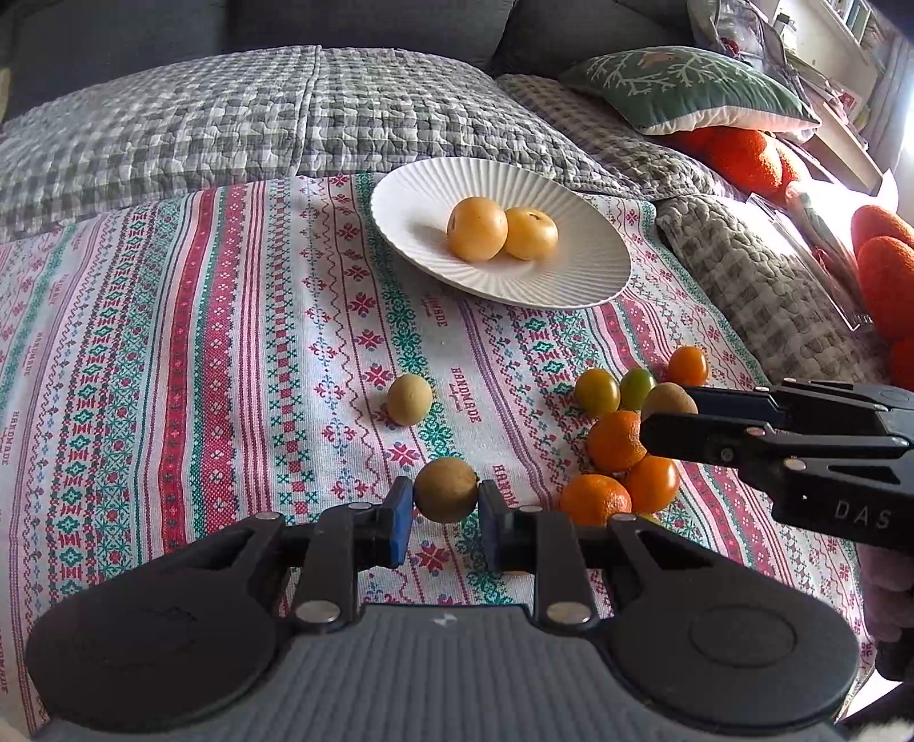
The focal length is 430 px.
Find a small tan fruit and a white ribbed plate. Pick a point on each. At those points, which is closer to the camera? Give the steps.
Small tan fruit: at (445, 495), depth ≈ 15.3 cm
White ribbed plate: at (588, 269), depth ≈ 31.8 cm
Compare the depths: 15.3 < 31.8
Answer: small tan fruit
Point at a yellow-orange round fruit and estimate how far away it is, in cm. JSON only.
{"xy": [477, 225], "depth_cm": 29.1}
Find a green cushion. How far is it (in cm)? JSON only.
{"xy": [661, 88], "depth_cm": 44.2}
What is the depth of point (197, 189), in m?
0.322
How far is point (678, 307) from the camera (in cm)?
34.2
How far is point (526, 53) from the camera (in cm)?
68.4
